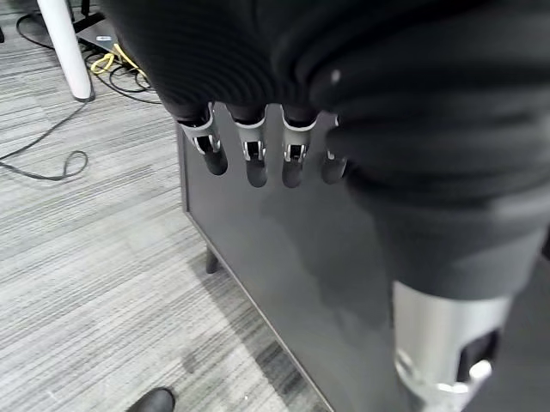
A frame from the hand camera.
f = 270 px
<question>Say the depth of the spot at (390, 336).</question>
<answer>Approximately 21.1 centimeters.</answer>
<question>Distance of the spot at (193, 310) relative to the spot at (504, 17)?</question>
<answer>Approximately 59.4 centimeters.</answer>
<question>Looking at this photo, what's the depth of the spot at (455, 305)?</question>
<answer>Approximately 6.5 centimeters.</answer>
